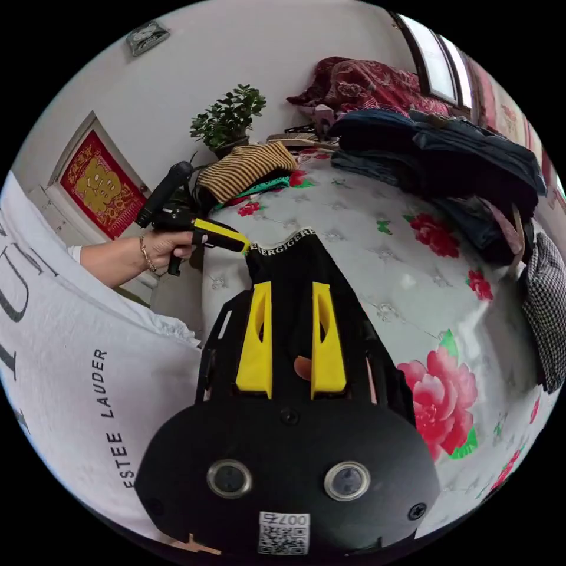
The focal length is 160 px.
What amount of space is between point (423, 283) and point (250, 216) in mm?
448

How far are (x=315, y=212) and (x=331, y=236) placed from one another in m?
0.097

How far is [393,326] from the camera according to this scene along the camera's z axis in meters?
0.215

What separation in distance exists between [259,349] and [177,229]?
0.841ft

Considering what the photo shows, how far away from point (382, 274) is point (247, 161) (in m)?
0.486

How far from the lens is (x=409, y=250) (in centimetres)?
27.0

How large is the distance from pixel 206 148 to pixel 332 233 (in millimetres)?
1080

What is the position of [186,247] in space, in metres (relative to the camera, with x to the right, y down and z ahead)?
(-0.165, -0.068, 0.249)

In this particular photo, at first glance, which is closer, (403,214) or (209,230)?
(209,230)

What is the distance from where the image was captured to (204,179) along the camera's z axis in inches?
19.02

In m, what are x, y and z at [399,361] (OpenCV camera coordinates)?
(0.164, 0.103, 0.187)

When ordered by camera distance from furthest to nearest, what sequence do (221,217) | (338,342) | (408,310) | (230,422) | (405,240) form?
1. (221,217)
2. (405,240)
3. (408,310)
4. (338,342)
5. (230,422)

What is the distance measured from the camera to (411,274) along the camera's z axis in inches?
9.70

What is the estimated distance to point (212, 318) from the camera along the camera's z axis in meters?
0.298

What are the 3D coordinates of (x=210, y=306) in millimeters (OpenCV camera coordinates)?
(-148, 38, 314)

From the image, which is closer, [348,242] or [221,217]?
[348,242]

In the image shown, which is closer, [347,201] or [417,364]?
[417,364]

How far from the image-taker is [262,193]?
50.5 cm

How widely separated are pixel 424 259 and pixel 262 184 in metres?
0.493

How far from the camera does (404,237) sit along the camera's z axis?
0.289 metres

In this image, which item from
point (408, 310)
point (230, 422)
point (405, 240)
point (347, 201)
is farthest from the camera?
point (347, 201)

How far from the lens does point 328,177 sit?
0.470 meters

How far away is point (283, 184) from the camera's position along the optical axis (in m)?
0.483
